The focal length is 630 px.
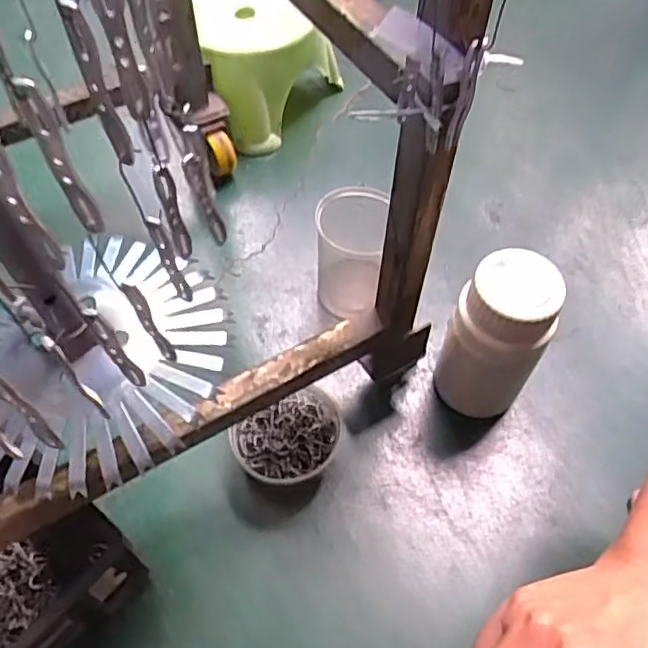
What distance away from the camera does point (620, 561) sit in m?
0.272

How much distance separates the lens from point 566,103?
3.661 ft

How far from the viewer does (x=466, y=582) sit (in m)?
0.626

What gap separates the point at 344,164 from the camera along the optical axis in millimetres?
923

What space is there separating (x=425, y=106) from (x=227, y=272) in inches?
19.34

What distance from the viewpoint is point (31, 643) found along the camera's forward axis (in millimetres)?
487

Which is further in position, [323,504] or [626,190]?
[626,190]

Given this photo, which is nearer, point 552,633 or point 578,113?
point 552,633

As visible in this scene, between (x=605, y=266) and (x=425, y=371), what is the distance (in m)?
0.301

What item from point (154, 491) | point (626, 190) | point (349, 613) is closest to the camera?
point (349, 613)

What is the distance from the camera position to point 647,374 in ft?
2.451

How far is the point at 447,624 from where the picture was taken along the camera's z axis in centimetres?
60.4

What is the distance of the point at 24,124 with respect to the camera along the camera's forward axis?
397 mm

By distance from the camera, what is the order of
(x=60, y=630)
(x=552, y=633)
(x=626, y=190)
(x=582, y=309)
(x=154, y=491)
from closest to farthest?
(x=552, y=633) < (x=60, y=630) < (x=154, y=491) < (x=582, y=309) < (x=626, y=190)

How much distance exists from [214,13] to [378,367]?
615mm

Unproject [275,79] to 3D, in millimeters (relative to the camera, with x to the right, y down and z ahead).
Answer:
(-67, -337, 863)

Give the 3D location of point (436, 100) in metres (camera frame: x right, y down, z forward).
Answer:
(0.065, -0.129, 0.361)

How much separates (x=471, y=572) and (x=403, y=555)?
0.069m

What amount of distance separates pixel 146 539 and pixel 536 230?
62.4cm

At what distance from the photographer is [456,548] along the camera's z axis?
643 millimetres

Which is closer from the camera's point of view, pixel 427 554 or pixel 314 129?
pixel 427 554

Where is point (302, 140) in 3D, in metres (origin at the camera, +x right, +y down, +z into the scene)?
(-0.033, -0.285, 0.973)

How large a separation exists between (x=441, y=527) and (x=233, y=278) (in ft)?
1.306
